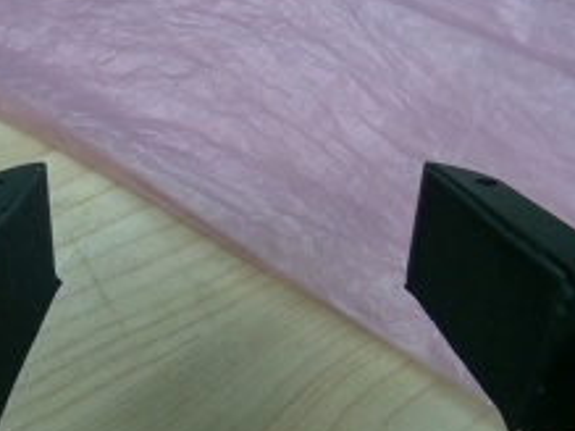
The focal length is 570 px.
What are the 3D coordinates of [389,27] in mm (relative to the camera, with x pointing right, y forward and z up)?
(33, 198, 63)

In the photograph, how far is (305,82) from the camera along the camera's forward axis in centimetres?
18.2

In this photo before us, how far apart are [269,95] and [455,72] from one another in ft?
0.202

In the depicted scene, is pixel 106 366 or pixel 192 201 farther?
pixel 192 201

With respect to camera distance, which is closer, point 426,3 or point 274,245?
point 274,245

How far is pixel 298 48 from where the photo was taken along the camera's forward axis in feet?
0.616

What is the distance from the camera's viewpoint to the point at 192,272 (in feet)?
0.478

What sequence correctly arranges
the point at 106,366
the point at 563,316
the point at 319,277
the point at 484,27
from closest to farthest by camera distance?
the point at 563,316 < the point at 106,366 < the point at 319,277 < the point at 484,27

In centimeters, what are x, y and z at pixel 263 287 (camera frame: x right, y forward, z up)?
(-0.7, 14.7, -1.8)

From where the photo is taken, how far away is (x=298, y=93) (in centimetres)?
17.9

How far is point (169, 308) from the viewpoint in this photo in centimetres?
14.0

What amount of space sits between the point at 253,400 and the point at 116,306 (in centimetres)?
4.0

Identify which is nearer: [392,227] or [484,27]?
[392,227]

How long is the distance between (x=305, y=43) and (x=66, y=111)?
0.081 meters

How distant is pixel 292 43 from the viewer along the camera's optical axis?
0.618 ft

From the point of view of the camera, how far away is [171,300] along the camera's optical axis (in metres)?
0.141

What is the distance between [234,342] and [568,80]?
0.139 m

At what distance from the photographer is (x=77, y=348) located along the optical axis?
0.131 m

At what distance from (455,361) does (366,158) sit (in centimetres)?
6.0

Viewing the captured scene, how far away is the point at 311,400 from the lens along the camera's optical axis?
136 millimetres

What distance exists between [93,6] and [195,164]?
0.072m

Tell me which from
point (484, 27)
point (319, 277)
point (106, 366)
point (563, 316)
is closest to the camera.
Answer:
point (563, 316)

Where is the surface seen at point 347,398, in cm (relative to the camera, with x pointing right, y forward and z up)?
(1.3, 13.8, -4.2)
